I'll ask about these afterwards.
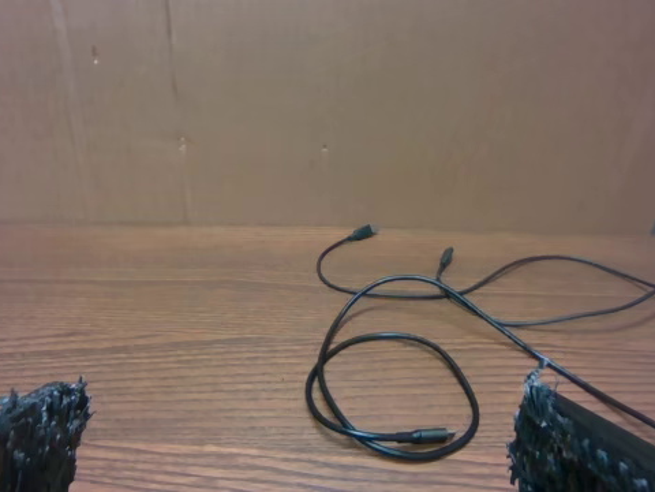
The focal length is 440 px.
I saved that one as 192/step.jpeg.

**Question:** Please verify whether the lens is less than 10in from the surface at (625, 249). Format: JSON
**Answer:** {"estimate": false}

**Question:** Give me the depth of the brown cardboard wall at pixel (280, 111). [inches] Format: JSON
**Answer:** {"estimate_in": 22.4}

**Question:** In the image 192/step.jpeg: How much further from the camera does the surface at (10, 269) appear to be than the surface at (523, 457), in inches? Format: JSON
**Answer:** {"estimate_in": 15.9}

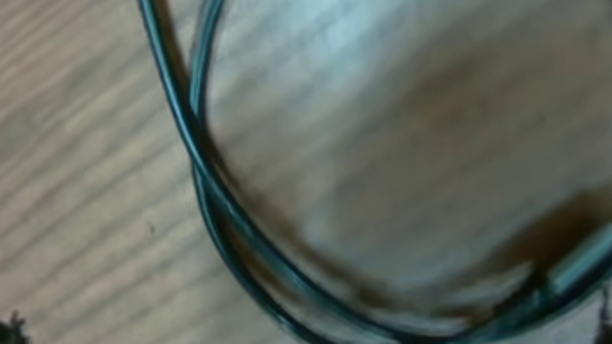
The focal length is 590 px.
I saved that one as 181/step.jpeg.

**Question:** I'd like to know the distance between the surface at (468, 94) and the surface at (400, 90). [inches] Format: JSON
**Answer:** {"estimate_in": 0.7}

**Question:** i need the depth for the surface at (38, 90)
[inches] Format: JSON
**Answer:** {"estimate_in": 7.1}

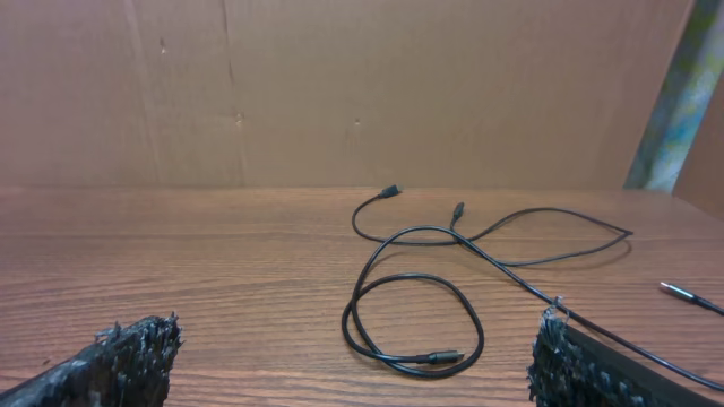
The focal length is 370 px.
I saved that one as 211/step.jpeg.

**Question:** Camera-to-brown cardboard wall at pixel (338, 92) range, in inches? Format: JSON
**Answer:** {"estimate_in": 22.5}

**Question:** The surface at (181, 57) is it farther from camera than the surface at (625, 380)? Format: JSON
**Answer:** {"estimate": true}

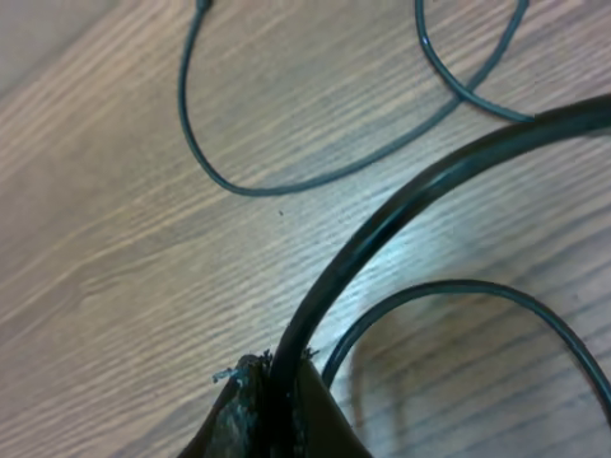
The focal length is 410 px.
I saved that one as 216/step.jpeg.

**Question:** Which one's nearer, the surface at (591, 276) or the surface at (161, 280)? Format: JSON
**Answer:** {"estimate": "surface at (591, 276)"}

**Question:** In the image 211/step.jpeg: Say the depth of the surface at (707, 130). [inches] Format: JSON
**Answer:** {"estimate_in": 21.8}

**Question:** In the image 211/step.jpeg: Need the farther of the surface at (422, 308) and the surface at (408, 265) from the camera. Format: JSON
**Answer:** {"estimate": "surface at (408, 265)"}

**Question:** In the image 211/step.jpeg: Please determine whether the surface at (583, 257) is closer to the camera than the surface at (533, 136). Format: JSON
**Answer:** {"estimate": true}

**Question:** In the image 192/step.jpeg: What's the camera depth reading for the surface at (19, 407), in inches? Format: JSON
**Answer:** {"estimate_in": 2.9}

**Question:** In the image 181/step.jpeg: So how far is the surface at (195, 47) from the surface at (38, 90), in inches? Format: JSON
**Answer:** {"estimate_in": 2.1}

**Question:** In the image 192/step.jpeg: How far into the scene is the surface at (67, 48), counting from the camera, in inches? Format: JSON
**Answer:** {"estimate_in": 20.8}

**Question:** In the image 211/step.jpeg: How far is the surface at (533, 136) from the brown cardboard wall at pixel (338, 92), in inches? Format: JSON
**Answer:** {"estimate_in": 12.8}

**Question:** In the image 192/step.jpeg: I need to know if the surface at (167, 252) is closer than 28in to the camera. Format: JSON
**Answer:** {"estimate": true}

